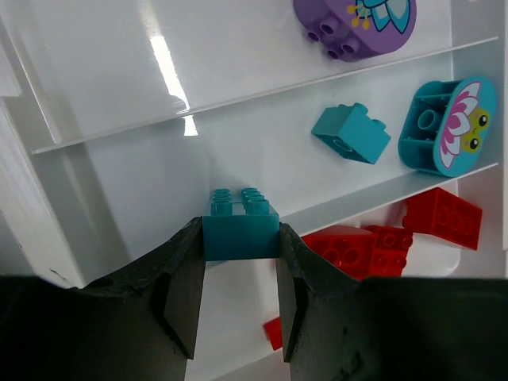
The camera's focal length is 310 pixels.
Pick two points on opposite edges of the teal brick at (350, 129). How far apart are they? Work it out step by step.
Actual span ≈ 4.4 cm
Edges: (324, 109), (381, 152)
Span in pixels = √((381 − 324)² + (152 − 109)²) = 71 px
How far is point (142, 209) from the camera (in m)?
0.179
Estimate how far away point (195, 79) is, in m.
0.170
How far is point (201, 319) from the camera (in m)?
0.206
